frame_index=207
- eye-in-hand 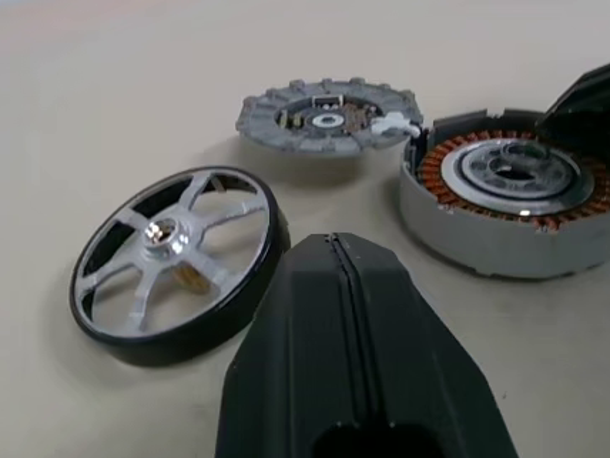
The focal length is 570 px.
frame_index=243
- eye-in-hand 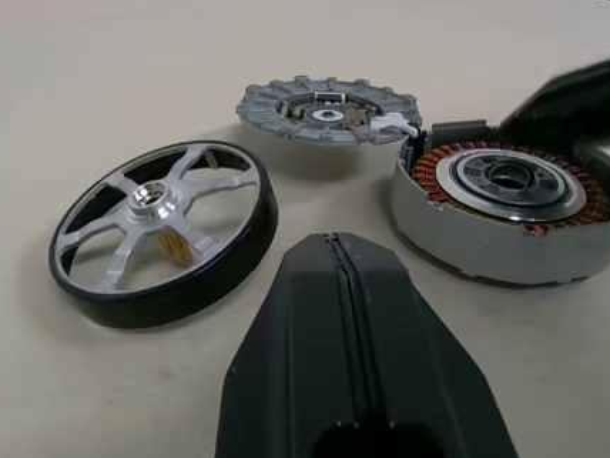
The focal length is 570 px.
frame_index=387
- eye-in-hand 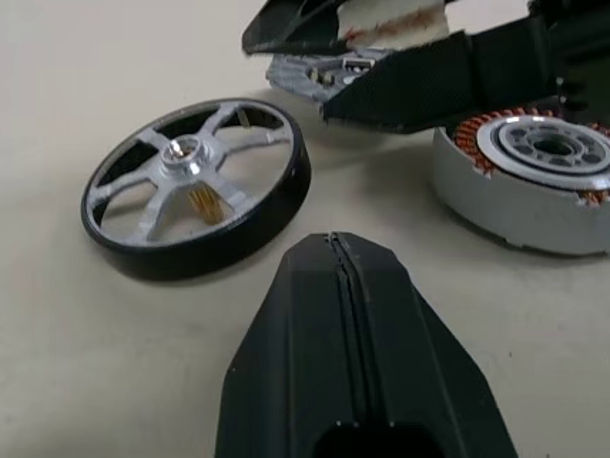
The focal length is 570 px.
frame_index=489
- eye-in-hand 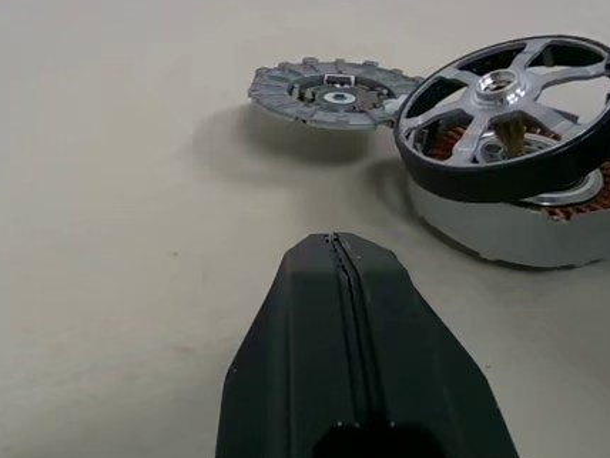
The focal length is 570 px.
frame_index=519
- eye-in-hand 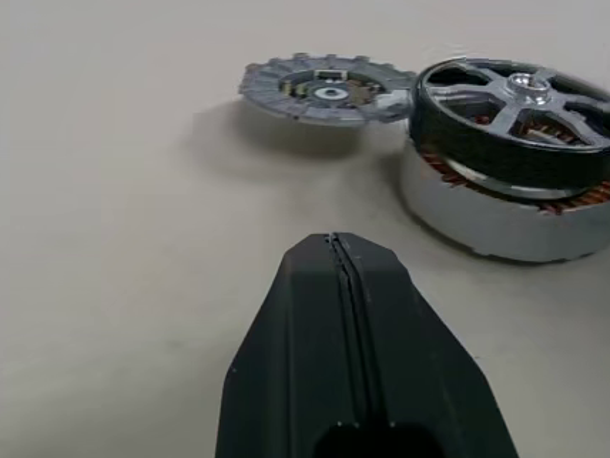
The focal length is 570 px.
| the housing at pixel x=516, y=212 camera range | 19.3 cm |
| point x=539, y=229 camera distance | 19.4 cm |
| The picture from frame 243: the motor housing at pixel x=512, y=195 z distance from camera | 21.3 cm |
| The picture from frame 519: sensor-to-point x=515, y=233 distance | 19.7 cm |
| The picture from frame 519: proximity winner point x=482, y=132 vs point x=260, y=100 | Point x=482, y=132 |
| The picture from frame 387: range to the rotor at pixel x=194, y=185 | 17.9 cm |
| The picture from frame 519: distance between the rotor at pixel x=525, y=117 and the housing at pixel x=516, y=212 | 4.4 cm |
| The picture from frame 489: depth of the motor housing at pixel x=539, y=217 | 19.0 cm |
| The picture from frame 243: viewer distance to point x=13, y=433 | 14.8 cm |
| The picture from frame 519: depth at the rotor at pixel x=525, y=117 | 21.5 cm |
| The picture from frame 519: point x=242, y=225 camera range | 21.7 cm |
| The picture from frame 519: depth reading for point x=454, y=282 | 20.0 cm |
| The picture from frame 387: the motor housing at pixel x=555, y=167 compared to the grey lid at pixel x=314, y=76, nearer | The motor housing |
